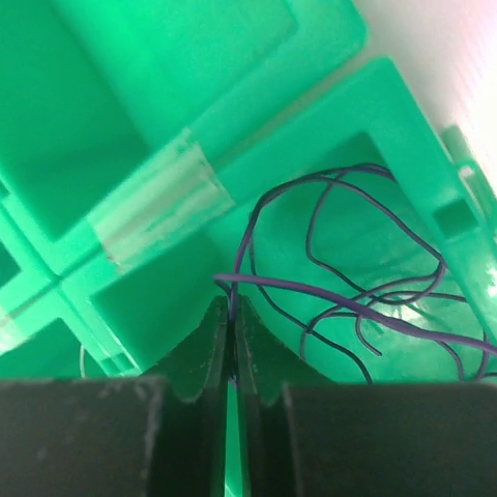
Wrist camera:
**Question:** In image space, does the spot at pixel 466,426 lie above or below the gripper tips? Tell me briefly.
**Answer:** In the picture, the spot at pixel 466,426 is below the gripper tips.

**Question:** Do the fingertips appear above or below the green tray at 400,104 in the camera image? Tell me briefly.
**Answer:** In the camera image, the fingertips are below the green tray at 400,104.

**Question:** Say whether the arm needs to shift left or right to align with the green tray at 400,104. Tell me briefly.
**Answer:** Relative to my fingers, the green tray at 400,104 is on my right.

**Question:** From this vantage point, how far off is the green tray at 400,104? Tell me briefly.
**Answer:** The camera sees the green tray at 400,104 at a depth of 83 millimeters.

